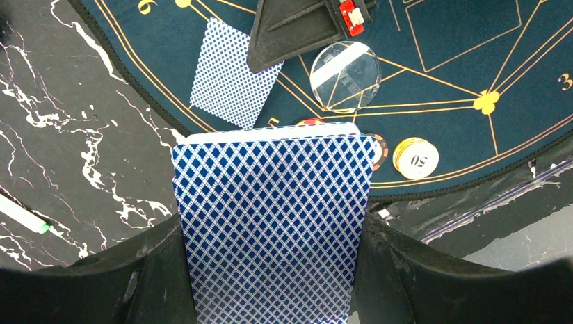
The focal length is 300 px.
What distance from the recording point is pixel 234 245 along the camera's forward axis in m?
0.102

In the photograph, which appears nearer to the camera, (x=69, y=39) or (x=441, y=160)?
(x=69, y=39)

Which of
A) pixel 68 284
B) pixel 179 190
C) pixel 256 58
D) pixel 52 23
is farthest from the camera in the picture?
pixel 52 23

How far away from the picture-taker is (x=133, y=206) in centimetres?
32.7

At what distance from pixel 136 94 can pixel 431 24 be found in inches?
10.79

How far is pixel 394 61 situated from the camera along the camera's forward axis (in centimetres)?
27.3

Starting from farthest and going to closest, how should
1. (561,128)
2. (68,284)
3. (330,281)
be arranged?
1. (561,128)
2. (330,281)
3. (68,284)

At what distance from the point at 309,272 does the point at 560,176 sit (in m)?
0.364

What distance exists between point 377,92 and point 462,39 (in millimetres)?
85

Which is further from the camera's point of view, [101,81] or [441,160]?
[441,160]

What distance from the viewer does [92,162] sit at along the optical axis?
0.305 meters

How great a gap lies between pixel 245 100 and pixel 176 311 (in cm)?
21.6

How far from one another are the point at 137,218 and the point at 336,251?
292mm

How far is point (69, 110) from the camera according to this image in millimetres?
283

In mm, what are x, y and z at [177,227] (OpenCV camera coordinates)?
(-36, 22, 100)

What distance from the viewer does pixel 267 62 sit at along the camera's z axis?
0.740ft

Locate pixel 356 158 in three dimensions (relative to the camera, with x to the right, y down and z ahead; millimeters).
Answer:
(22, -1, 97)

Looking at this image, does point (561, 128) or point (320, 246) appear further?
point (561, 128)

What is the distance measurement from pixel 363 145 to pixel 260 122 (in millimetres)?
203

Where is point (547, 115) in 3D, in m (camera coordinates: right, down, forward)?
(0.260, -0.046, 0.300)

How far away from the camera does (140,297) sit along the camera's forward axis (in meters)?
0.066

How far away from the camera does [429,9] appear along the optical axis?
10.11 inches

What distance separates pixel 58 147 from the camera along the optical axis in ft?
0.974
